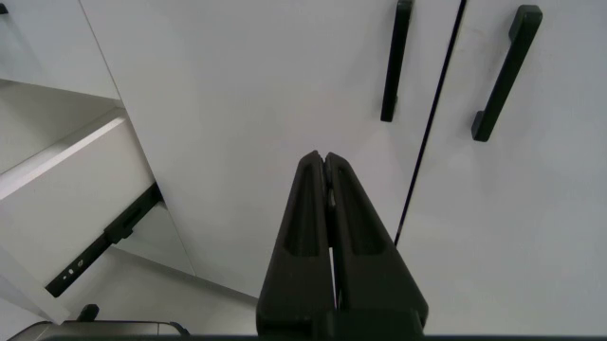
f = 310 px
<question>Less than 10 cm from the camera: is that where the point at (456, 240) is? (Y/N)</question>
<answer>N.</answer>
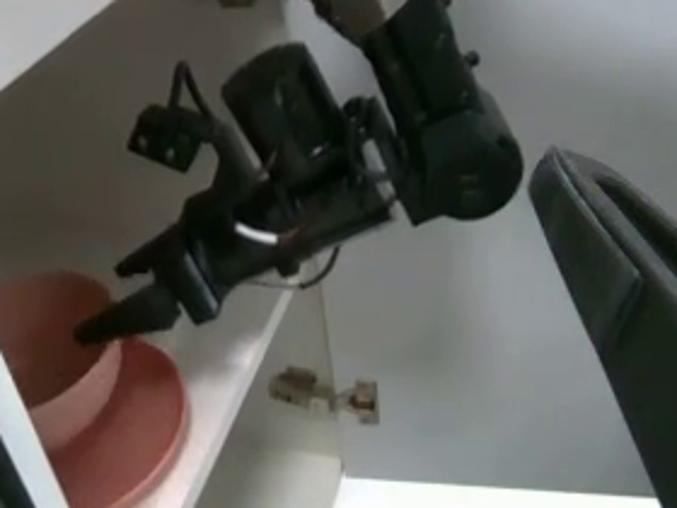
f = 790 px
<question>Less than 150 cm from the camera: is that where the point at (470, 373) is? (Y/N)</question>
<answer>Y.</answer>
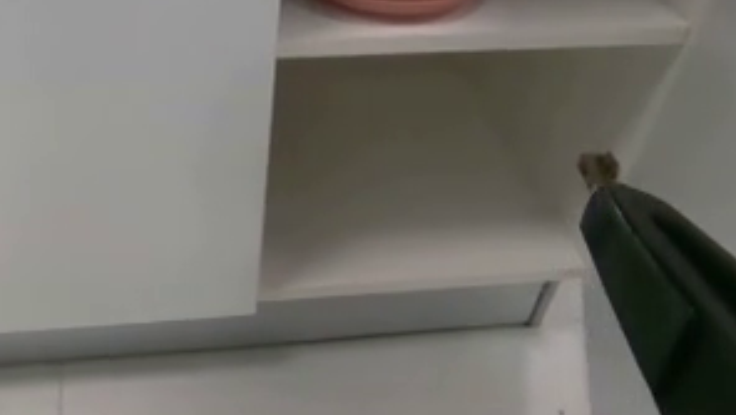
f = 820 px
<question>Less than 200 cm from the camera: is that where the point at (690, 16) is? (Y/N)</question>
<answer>Y.</answer>
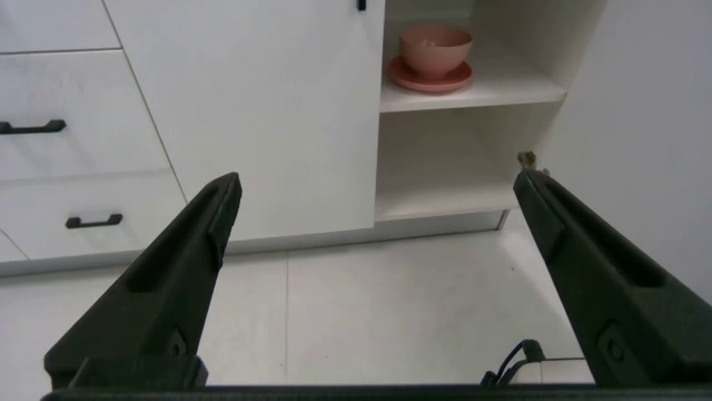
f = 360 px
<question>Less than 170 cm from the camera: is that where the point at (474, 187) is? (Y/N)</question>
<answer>Y.</answer>
